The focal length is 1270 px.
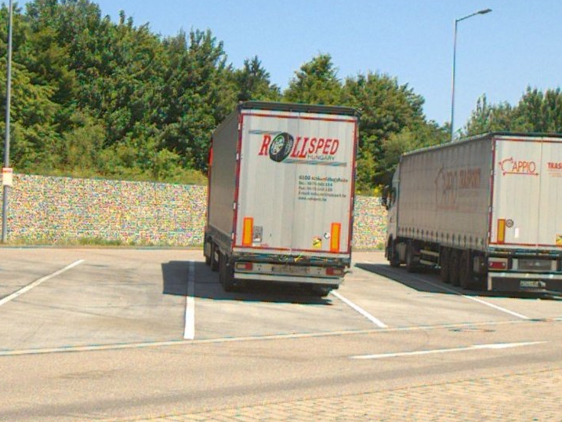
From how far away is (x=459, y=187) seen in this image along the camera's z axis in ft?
118

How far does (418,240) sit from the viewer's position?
4321 centimetres

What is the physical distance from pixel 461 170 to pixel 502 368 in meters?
21.3

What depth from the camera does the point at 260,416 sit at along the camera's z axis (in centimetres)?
959

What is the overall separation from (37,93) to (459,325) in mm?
33143

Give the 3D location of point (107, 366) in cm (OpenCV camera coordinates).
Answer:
(-199, 170, 1444)

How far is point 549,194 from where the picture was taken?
3251 cm

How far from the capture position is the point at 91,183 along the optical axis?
51807mm

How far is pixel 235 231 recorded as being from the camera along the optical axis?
1049 inches

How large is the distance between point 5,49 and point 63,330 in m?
37.1

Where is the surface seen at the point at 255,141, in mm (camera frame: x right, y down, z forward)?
(-553, -1389, 26614)

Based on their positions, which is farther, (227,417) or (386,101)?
(386,101)

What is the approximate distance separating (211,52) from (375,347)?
45.2m

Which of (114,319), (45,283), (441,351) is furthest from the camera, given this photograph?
(45,283)

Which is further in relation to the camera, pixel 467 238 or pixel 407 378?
pixel 467 238

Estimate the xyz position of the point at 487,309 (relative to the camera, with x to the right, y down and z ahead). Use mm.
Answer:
(4481, 2039, 27791)

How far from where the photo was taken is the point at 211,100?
6112 cm

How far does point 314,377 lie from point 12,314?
897 centimetres

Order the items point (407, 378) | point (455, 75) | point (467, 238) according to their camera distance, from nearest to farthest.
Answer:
point (407, 378)
point (467, 238)
point (455, 75)

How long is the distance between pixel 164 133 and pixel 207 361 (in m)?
44.2

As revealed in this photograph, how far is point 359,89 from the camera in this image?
240 ft

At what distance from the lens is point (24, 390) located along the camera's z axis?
1193cm

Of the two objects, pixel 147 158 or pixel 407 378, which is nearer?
pixel 407 378
